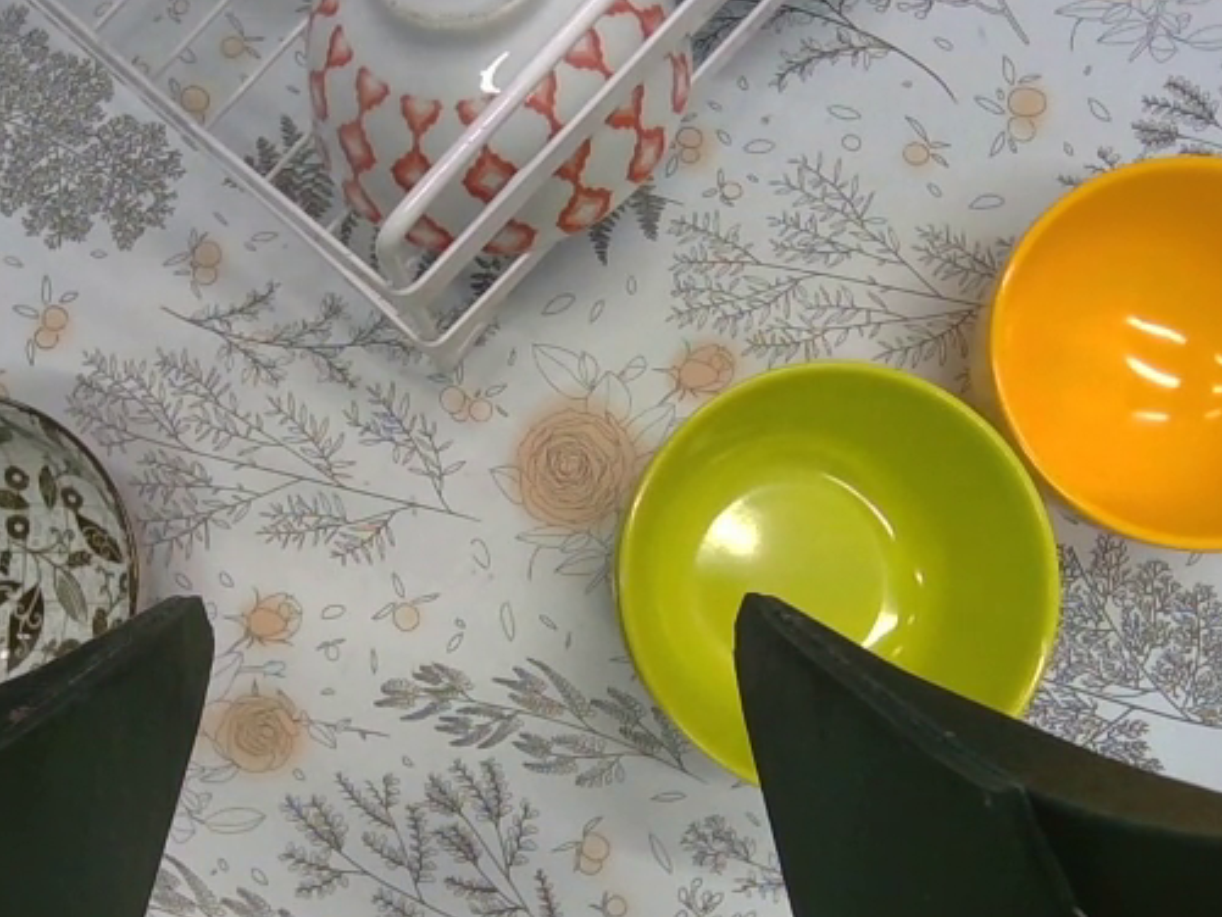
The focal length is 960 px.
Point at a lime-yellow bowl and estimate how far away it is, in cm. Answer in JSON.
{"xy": [845, 491], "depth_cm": 28.7}
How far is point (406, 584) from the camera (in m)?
0.330
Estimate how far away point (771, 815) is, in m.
0.131
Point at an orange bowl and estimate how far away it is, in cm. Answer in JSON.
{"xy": [1125, 303], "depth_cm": 29.7}
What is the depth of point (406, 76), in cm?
24.2
